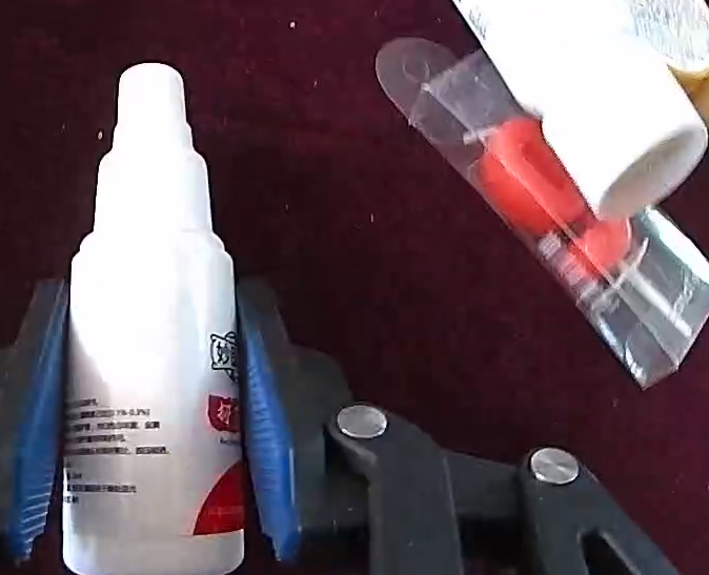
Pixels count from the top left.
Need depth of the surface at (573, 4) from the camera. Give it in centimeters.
About 11.8 cm.
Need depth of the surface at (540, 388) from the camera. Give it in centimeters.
About 14.1 cm.
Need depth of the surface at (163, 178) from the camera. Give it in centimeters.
About 11.0 cm.
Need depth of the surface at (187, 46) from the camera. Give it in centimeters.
About 14.7 cm.
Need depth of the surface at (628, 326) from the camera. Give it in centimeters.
About 14.1 cm.
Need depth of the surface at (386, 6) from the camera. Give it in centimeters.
About 16.4 cm.
